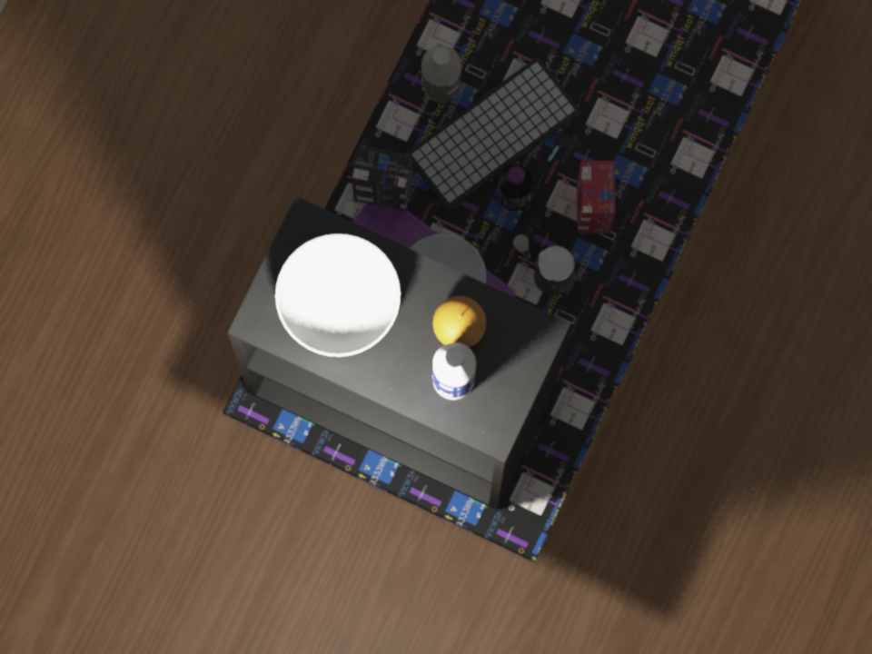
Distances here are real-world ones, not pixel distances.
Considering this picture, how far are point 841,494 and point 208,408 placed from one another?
1285 mm

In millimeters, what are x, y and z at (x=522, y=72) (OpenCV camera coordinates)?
(156, -457, 5630)

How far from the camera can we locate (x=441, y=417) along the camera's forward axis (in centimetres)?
494.7

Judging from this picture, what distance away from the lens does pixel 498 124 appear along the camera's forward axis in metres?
5.609

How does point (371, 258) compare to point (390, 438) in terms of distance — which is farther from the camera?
point (390, 438)

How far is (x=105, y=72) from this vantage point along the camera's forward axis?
6.457 meters

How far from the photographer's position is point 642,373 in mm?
6342

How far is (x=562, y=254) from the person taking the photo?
5.465 m

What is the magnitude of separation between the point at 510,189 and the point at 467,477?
20.05 inches

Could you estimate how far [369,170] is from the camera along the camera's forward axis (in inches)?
213.69

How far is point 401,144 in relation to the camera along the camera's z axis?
18.435 feet

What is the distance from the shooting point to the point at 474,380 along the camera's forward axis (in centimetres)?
493.5

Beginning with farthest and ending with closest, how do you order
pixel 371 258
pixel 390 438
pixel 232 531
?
1. pixel 232 531
2. pixel 390 438
3. pixel 371 258

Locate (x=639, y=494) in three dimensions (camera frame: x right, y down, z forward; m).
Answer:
(0.408, 0.336, 6.296)

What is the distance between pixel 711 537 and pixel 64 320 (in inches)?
54.29

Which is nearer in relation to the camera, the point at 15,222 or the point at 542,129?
the point at 542,129

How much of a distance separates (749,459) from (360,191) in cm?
121.5

